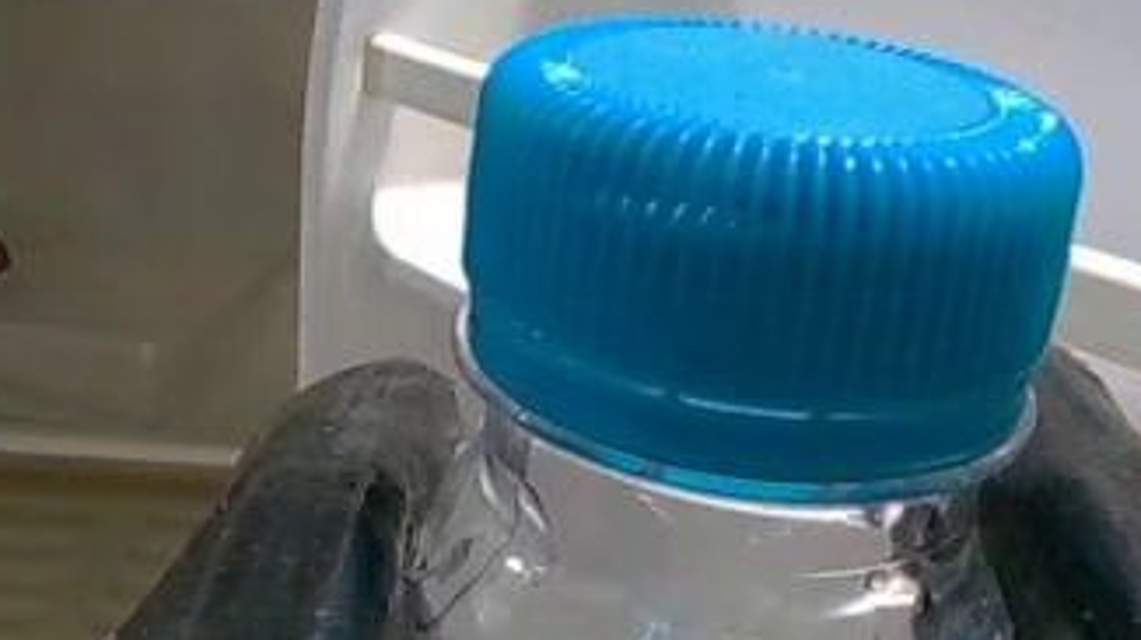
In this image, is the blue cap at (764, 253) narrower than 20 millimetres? no
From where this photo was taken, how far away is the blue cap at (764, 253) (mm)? 63
